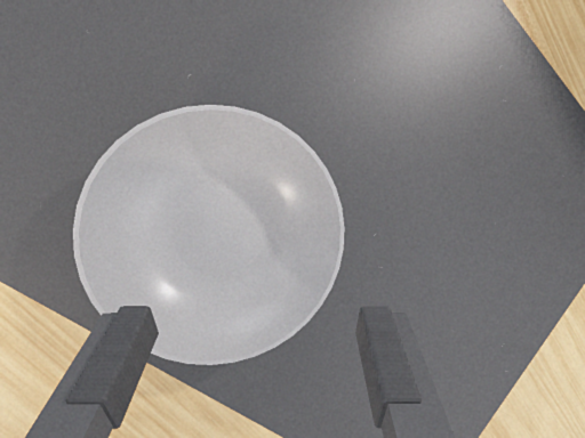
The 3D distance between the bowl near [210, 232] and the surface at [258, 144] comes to 77 mm.
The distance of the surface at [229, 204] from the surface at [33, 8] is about 178 mm.
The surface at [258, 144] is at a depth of 230 mm.
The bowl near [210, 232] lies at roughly 249 mm from the camera.
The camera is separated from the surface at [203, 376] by 265 mm.
